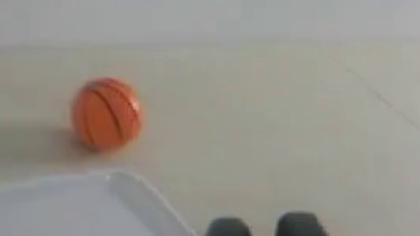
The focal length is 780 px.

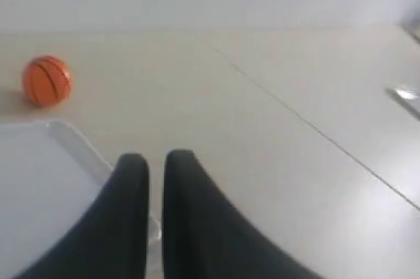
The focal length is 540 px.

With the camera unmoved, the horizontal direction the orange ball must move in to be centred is right.
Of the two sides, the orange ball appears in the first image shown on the left.
